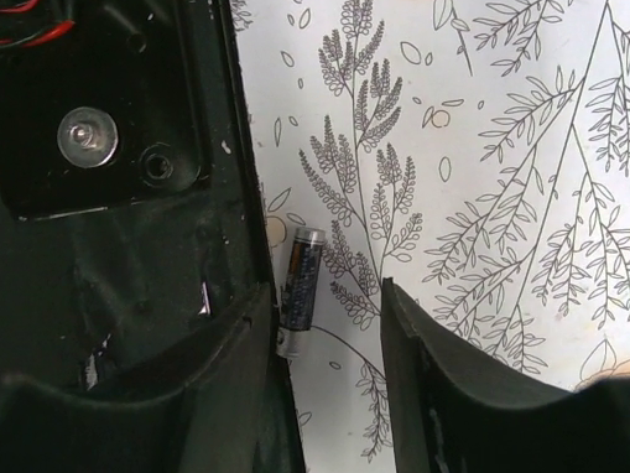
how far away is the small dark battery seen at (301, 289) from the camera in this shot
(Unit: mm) Approx. 160 millimeters.
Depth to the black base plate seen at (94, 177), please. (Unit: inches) Approx. 6.4 inches.
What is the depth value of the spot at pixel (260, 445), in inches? Approx. 6.8 inches.
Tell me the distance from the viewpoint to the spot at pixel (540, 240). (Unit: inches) Approx. 6.3 inches.
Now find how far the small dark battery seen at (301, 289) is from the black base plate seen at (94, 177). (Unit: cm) Approx. 7.7 centimeters.
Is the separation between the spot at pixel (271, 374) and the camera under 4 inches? No.
